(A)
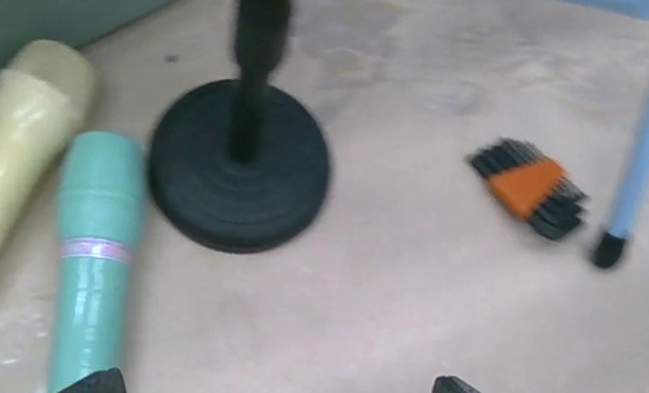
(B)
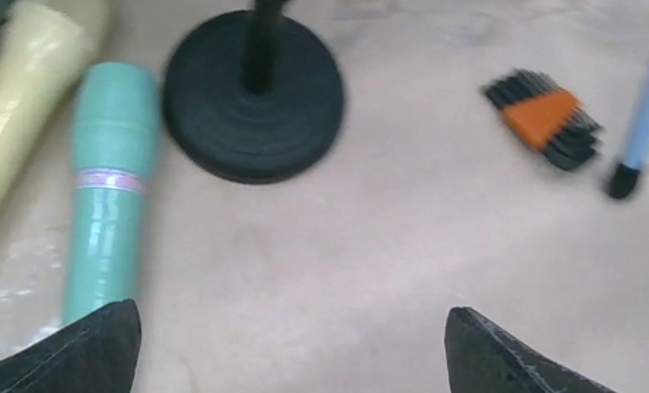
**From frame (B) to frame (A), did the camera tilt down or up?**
up

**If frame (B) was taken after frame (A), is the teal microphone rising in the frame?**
yes

